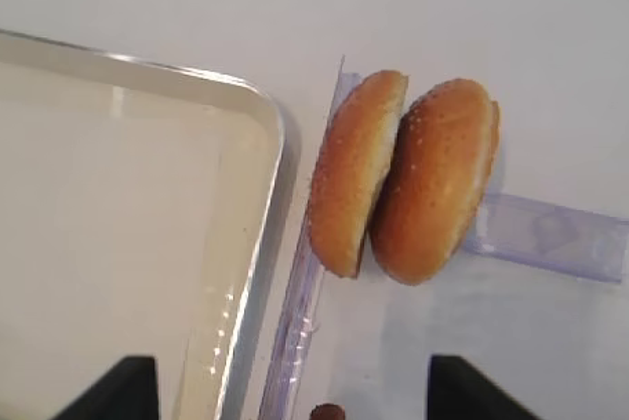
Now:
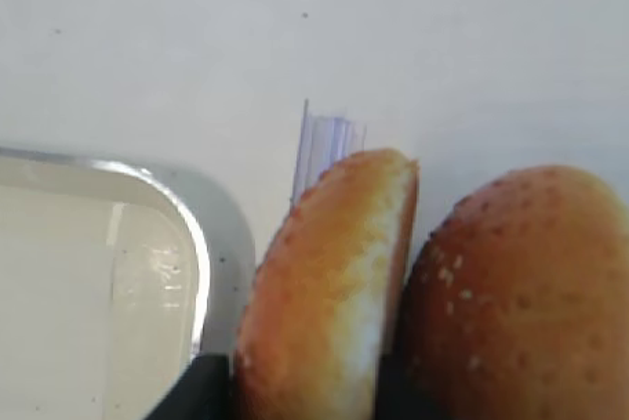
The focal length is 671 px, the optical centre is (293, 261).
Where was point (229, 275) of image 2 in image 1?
[287, 156]
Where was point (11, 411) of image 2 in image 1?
[153, 225]
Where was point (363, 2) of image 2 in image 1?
[374, 15]
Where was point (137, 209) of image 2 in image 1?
[239, 115]
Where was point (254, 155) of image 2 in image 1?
[307, 91]
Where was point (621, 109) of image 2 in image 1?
[505, 82]
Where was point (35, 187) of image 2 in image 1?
[181, 98]
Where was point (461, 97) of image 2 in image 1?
[422, 69]
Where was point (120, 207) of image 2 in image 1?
[229, 113]
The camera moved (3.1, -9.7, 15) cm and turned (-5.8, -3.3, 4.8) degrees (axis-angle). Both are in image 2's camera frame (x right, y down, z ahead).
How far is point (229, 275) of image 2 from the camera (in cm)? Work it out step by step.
Match in image 1: (287, 156)
Lens distortion: small
With the camera's turn undone = (287, 156) rotated by (5.8, 3.3, -4.8) degrees = (314, 84)
Parallax in y = 84 - 275 = -191 px
Pixels from centre = 84 - 261 = -177 px
Depth = (focal length × move down - pixels from centre × move ahead) / parallax = (671 × (-9.7) - (-177) × 15) / (-191) = (-6508.7 - (-2655)) / (-191) = -3853.7 / (-191) = 20.2 cm
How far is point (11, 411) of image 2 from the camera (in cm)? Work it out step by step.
Match in image 1: (153, 225)
Lens distortion: small
With the camera's turn undone = (153, 225) rotated by (5.8, 3.3, -4.8) degrees = (186, 167)
Parallax in y = 167 - 411 = -244 px
Pixels from centre = 167 - 261 = -94 px
Depth = (focal length × move down - pixels from centre × move ahead) / parallax = (671 × (-9.7) - (-94) × 15) / (-244) = (-6508.7 - (-1410)) / (-244) = -5098.7 / (-244) = 20.9 cm
